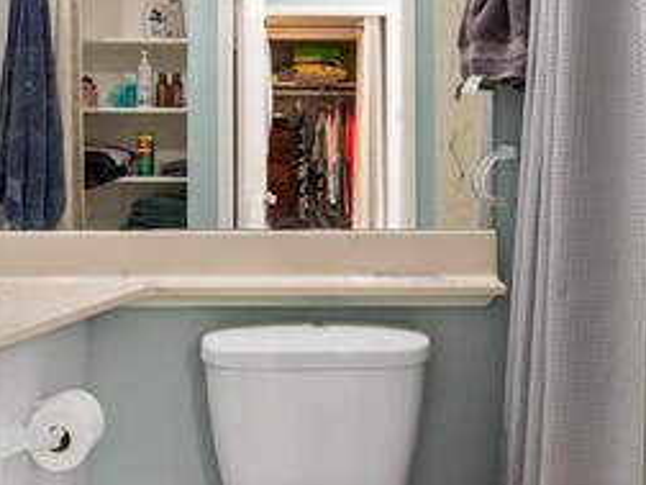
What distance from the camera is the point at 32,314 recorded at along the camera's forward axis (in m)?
1.41

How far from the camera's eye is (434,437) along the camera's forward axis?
1857mm

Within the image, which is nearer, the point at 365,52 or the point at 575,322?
the point at 575,322

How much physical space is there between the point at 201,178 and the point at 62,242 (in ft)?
1.07

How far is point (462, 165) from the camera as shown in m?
1.77

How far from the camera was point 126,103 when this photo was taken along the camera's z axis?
177cm

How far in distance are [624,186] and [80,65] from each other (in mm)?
1127

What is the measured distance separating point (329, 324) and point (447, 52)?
24.4 inches

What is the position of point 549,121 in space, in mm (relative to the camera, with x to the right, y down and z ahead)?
(385, -207, 1419)

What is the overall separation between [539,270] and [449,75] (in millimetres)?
498

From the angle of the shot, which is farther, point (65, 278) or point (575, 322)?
point (65, 278)

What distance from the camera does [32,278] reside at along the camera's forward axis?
5.95 feet

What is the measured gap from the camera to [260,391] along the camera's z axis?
1.63 metres

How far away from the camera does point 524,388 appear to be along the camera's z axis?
157cm

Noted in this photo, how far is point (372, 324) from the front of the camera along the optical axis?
1.81m

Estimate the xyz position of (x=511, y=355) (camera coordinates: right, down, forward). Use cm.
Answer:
(36, 21, 164)

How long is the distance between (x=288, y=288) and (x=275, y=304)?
0.09 meters

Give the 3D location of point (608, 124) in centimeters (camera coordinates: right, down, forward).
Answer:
(46, -19, 133)

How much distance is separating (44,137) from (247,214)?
1.54 feet

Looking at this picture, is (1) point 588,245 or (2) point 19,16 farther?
(2) point 19,16

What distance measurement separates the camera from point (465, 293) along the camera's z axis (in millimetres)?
1699
